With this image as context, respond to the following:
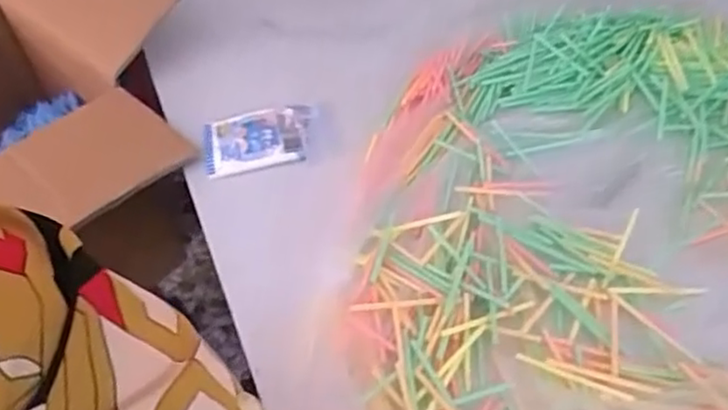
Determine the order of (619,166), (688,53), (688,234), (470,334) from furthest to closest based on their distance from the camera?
(688,53) > (619,166) > (688,234) > (470,334)

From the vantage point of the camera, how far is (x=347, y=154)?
1.757 ft

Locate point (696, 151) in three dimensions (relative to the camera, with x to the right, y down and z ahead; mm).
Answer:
(251, -41, 518)

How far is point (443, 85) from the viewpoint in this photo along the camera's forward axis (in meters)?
0.568

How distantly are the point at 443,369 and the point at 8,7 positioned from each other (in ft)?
1.934

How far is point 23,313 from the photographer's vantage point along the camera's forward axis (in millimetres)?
219

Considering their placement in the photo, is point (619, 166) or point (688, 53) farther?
point (688, 53)

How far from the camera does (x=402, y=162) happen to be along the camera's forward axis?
1.747 feet

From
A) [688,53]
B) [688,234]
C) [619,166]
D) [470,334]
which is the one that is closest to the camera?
[470,334]

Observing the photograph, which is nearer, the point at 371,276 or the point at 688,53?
the point at 371,276

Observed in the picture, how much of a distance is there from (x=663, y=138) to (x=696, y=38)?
0.379ft

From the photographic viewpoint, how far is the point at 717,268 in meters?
0.438

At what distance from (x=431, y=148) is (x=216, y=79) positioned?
0.955ft

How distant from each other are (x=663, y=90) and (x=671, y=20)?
76 mm

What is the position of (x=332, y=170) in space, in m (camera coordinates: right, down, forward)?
(-0.024, -0.027, 0.534)

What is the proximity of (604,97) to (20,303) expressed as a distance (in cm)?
47.2

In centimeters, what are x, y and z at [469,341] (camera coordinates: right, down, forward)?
(6.3, 8.1, 40.9)

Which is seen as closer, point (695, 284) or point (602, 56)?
point (695, 284)

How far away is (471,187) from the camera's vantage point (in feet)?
1.637

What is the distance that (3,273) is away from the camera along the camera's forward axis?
0.221 m

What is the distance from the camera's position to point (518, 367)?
0.390 m

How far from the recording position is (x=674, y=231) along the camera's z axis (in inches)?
17.97

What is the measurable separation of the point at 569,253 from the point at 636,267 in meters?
0.042
